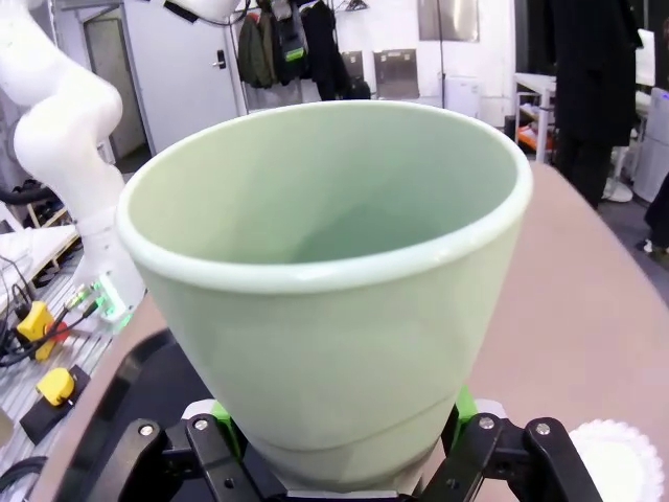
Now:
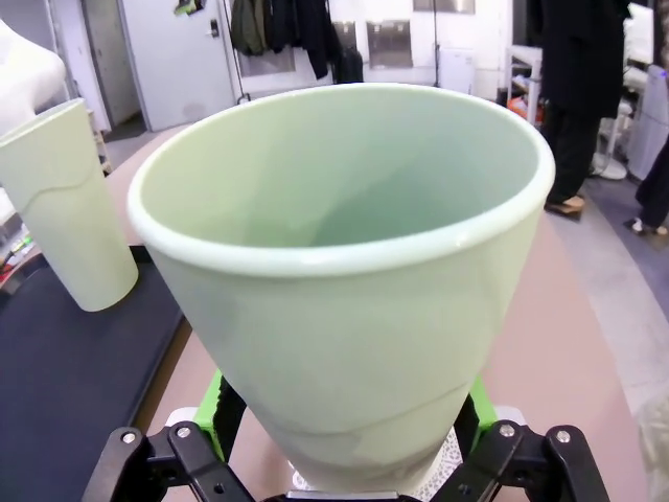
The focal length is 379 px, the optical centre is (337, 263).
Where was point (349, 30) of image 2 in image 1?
[356, 60]
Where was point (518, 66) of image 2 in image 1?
[526, 94]
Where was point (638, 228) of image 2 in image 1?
[648, 249]
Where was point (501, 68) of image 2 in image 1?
[505, 95]
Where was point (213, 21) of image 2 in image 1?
[220, 51]
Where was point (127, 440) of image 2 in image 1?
on the gripper
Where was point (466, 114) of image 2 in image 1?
moved
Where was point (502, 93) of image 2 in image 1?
[510, 121]
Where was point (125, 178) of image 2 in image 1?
hidden
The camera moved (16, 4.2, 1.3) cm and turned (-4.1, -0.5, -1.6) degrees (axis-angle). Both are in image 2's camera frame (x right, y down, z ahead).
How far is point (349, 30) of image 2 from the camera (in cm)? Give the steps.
In image 1: (356, 60)
Lens distortion: too large to triangulate
Depth ≈ 320.6 cm
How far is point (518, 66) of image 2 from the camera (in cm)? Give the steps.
In image 1: (526, 94)
Lens distortion: too large to triangulate
Depth ≈ 253.3 cm
